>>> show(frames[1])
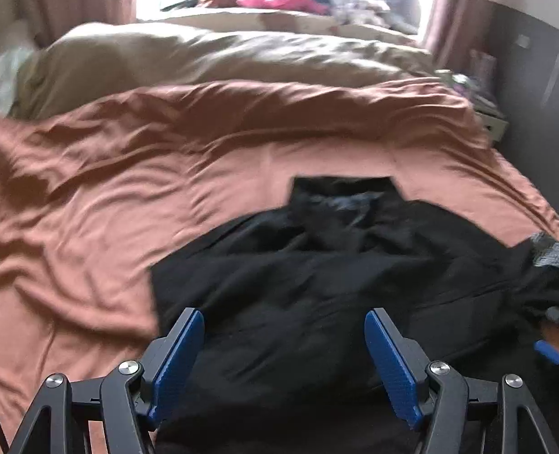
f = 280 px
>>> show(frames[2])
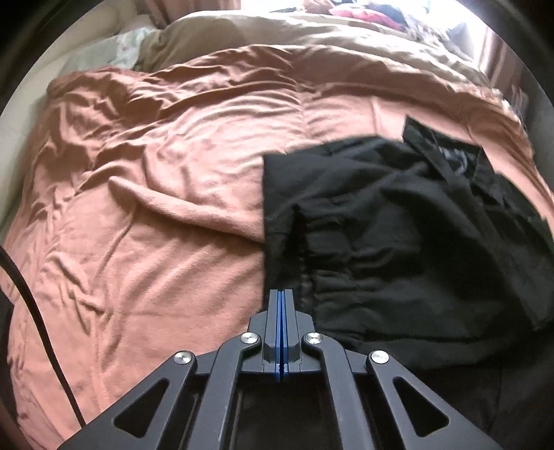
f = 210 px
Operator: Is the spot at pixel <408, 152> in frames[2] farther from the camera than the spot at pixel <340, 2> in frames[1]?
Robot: no
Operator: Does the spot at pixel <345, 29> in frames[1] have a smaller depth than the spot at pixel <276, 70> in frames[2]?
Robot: no
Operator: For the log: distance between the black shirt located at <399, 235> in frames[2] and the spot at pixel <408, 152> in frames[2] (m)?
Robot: ~0.126 meters
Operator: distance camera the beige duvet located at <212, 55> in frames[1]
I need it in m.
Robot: ~0.651 meters
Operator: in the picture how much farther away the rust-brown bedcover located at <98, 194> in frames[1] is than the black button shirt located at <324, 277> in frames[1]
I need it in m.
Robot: ~0.094 meters
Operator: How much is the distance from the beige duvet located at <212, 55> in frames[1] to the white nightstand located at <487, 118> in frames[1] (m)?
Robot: ~1.357 meters
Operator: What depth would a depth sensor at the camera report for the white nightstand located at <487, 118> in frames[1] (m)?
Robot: ~1.077 meters
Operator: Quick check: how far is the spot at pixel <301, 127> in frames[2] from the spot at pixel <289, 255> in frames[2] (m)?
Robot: ~0.208 meters
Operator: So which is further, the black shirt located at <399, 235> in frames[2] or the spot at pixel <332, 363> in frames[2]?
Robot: the black shirt located at <399, 235> in frames[2]
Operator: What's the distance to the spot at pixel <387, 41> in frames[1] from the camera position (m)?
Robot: ~1.167 meters
